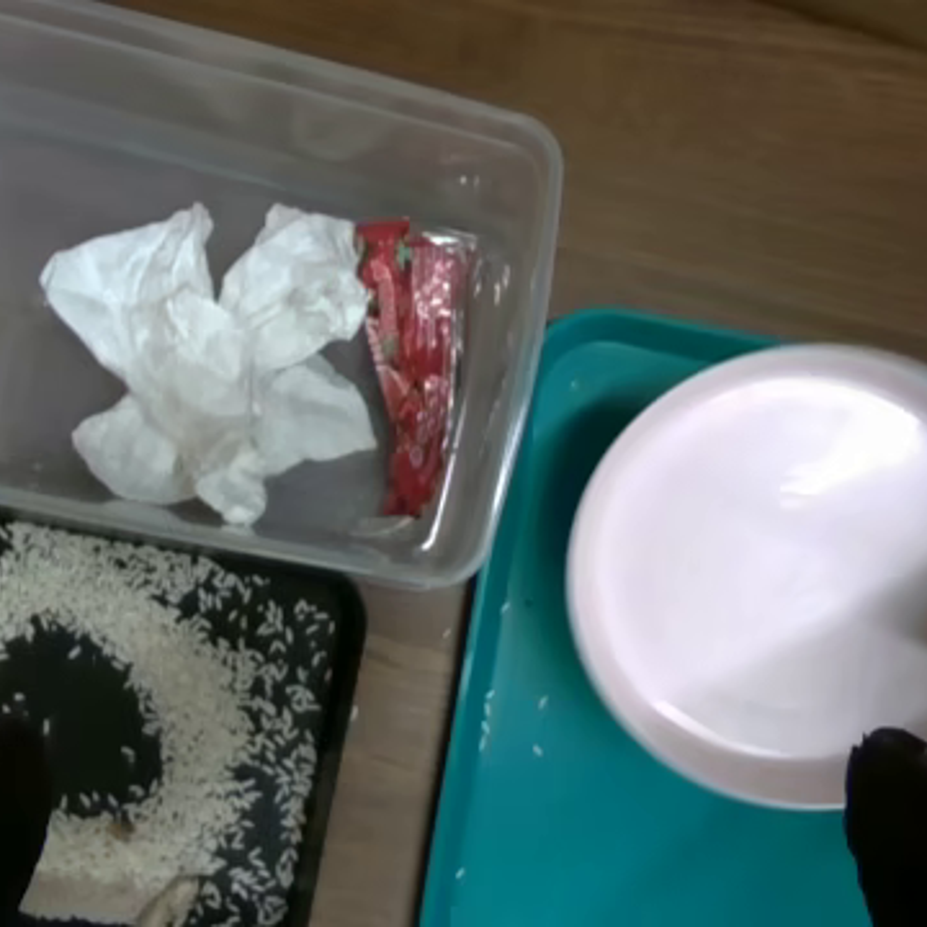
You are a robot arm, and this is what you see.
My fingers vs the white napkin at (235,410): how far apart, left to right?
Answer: Left by 0.093 metres
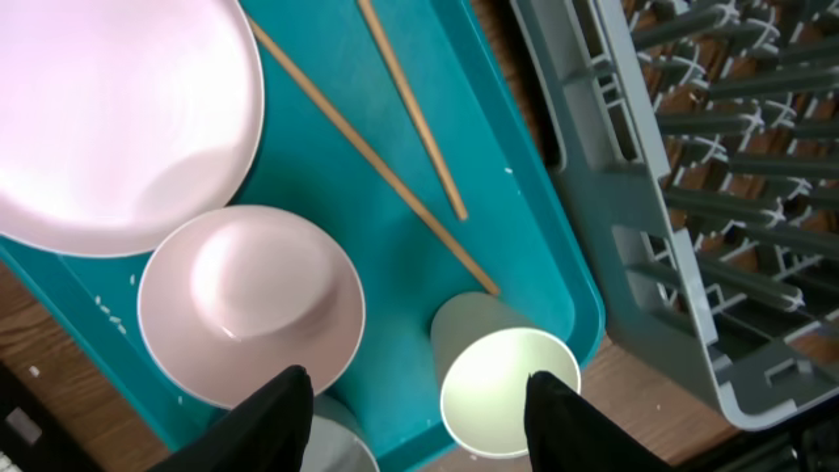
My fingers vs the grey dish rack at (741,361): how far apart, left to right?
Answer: Right by 0.208 metres
